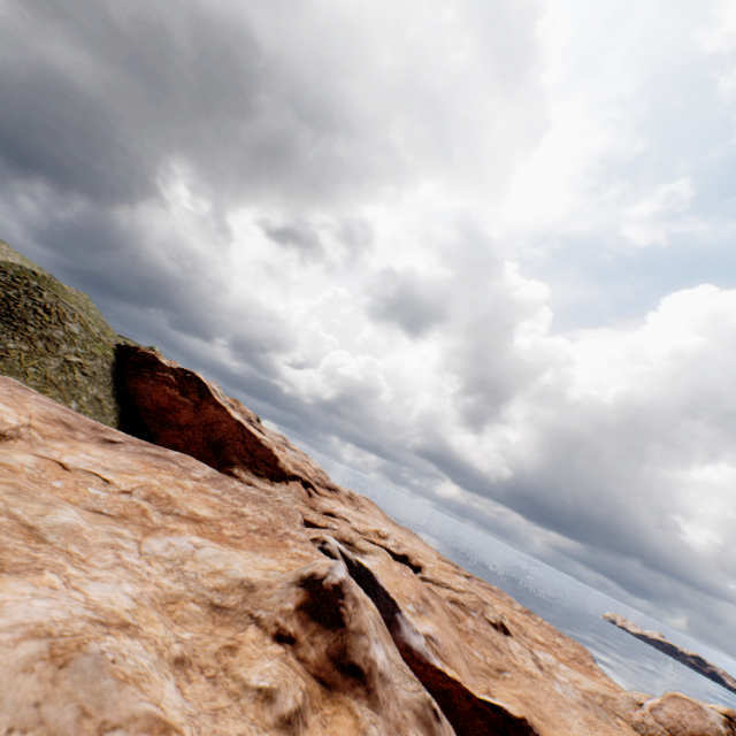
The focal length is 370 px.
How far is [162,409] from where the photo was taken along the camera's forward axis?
4003cm

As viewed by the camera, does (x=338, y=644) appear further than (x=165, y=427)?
No

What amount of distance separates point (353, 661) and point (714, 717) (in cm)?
3939

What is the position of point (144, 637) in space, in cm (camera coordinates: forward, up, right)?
(998, -731, -606)

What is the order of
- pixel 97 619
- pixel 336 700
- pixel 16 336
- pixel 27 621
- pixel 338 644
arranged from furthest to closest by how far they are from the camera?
pixel 16 336 → pixel 338 644 → pixel 336 700 → pixel 97 619 → pixel 27 621

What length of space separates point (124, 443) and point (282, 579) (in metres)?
16.6

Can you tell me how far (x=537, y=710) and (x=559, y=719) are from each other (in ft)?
5.86

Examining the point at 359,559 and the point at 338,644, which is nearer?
the point at 338,644

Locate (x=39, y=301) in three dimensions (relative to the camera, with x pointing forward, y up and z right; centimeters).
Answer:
(3581, 644, -3195)

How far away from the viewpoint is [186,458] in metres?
27.7

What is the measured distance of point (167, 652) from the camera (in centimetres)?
1021

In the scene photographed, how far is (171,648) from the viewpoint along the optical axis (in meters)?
10.5

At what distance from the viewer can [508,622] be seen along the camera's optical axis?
149 ft

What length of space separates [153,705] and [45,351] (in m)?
35.5

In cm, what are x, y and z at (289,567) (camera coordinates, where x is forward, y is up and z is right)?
(1945, -1055, -416)

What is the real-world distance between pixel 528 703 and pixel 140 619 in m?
24.2

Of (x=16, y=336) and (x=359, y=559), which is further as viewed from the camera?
(x=16, y=336)

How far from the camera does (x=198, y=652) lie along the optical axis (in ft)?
36.4

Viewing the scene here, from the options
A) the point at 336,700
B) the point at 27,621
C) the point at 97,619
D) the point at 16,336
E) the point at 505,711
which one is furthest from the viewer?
the point at 16,336

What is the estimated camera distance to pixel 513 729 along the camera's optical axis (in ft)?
59.4

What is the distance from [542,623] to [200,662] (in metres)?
55.4

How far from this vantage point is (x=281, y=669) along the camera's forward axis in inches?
464

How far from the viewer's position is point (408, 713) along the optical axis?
13.5 m
